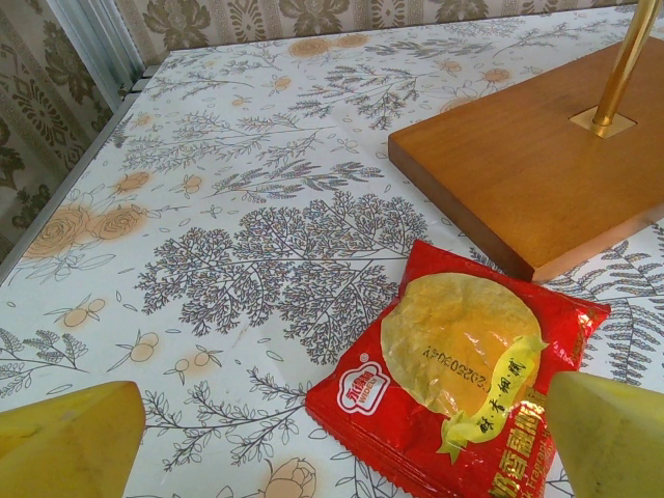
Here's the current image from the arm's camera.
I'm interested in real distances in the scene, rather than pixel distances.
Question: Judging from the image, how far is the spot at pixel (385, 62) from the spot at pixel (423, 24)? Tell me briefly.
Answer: approx 91 mm

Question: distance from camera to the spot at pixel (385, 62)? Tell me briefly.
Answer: The camera is 343 mm from the spot at pixel (385, 62).

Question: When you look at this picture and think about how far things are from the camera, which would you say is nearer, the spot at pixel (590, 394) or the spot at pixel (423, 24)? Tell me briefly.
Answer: The spot at pixel (590, 394) is nearer the lens.

